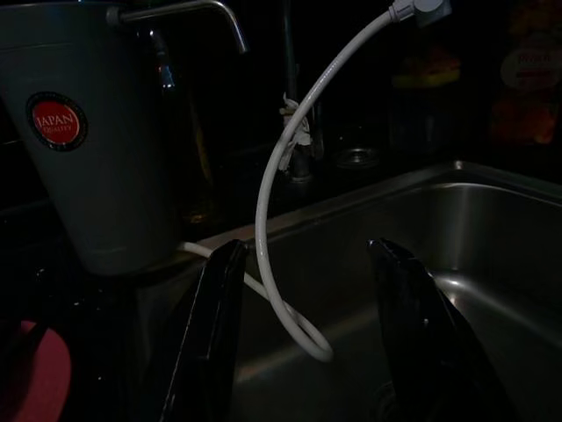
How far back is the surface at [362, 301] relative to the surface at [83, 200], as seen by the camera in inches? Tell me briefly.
Around 8.2 in, I think.
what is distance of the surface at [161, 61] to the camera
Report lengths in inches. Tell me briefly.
It's about 14.5 in away.
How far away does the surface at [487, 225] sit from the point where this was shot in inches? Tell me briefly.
Depth: 20.1 in.
